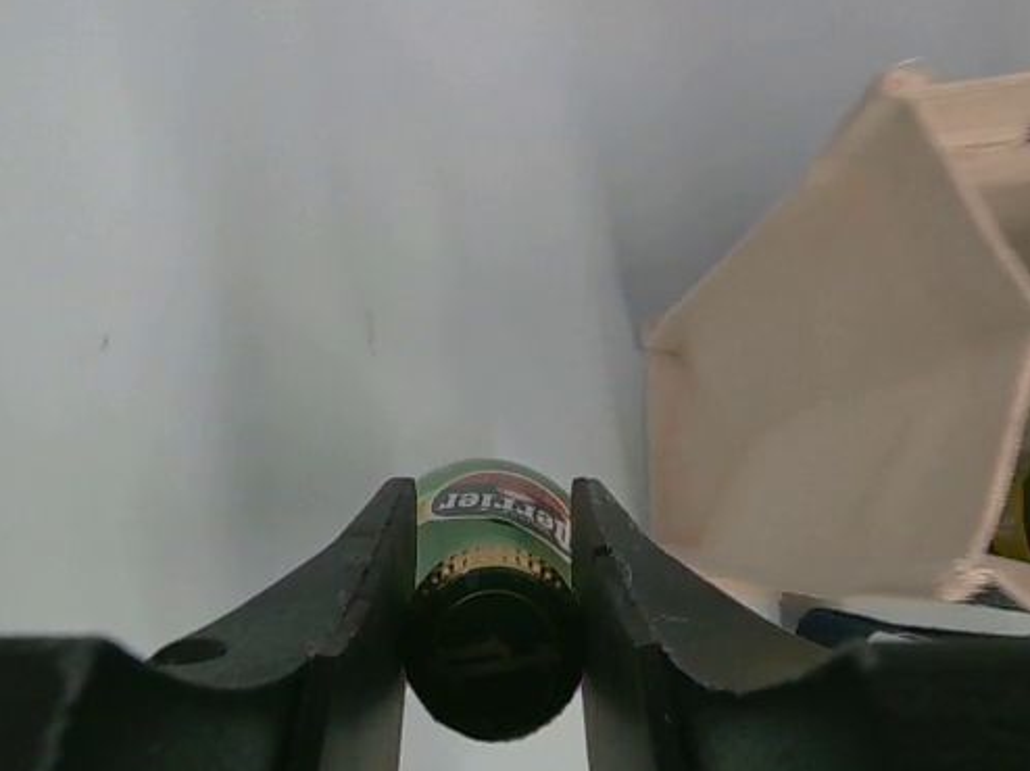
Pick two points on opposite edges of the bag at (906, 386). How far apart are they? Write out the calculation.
Physical size ≈ 13.3 cm
Endpoints: (906, 67), (906, 597)
Size in pixels = 597 - 67 = 530 px
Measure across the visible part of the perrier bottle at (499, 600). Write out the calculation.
Physical size ≈ 1.8 cm
Endpoints: (411, 600), (574, 600)
Size in pixels = 574 - 411 = 163 px
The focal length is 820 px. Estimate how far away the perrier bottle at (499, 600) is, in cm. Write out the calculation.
Depth = focal length × physical size / size in pixels = 820 × 1.8 / 163 = 9.1 cm
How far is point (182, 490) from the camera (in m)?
0.413
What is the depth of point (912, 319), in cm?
23.5
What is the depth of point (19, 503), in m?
0.404
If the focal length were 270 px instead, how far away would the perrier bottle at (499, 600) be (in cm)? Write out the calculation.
Depth = focal length × physical size / size in pixels = 270 × 1.8 / 163 = 3.0 cm
